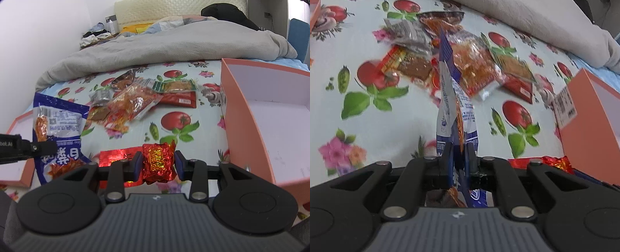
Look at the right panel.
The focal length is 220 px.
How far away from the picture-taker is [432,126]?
0.982 ft

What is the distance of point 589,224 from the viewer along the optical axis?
5.3 cm

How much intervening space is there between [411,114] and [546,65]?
0.453 meters

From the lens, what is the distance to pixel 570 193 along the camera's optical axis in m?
0.070

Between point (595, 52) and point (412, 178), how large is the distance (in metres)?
0.938

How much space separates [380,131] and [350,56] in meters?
0.145

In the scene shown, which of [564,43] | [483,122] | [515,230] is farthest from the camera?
[564,43]

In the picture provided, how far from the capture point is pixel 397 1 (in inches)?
17.40

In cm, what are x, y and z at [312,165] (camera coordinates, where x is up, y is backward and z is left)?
(-4.9, -19.5, 16.7)

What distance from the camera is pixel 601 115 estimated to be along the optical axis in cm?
32.3

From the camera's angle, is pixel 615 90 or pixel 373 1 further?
pixel 615 90

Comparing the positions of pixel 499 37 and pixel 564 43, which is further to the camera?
pixel 564 43

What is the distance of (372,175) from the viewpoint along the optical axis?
83mm

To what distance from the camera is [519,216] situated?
0.201ft

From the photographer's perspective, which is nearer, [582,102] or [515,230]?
[515,230]

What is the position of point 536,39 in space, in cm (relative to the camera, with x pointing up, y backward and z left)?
(29.1, -67.1, -24.8)

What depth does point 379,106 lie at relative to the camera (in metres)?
0.277

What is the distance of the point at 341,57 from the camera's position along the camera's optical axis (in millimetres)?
288

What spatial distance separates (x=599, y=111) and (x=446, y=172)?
341 millimetres

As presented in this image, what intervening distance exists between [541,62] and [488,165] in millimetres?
546

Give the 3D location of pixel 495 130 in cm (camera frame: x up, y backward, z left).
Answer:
(-0.8, -35.1, -5.0)

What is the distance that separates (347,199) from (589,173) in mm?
356

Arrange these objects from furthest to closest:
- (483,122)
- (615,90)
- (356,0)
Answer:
(615,90), (356,0), (483,122)
